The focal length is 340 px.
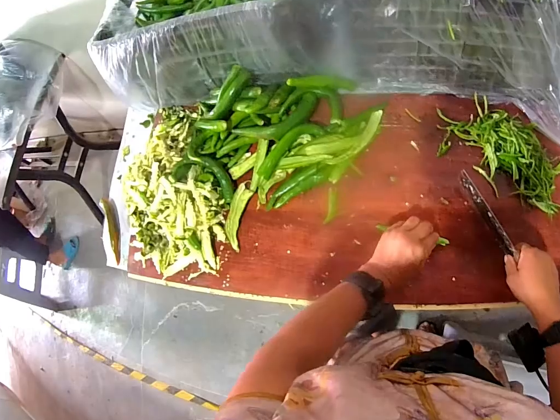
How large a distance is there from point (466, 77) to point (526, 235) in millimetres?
322

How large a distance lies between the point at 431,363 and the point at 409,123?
17.06 inches

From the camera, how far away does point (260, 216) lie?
2.029ft

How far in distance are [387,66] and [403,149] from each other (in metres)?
0.158

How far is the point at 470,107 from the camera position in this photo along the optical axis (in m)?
0.553

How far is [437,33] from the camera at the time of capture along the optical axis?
44.3 cm

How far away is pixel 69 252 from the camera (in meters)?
1.664

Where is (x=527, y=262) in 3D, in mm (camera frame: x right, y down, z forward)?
(334, 81, 367)

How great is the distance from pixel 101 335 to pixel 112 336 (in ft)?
0.272

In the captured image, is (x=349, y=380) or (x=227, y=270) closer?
(x=349, y=380)

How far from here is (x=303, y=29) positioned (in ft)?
1.570

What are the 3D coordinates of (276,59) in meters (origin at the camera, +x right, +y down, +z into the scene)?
(-0.016, -0.261, 0.548)

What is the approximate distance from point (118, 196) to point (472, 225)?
75.9cm

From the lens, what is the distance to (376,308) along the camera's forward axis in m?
0.446

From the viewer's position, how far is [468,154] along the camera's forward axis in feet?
1.754

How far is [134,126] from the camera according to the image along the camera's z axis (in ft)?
2.587

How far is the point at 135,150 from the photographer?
30.62 inches

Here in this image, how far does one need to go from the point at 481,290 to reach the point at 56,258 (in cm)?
214.9

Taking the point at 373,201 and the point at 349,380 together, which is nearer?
the point at 349,380

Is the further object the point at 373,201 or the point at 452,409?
the point at 373,201

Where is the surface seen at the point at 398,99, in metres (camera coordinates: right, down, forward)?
(0.225, -0.217, 0.599)
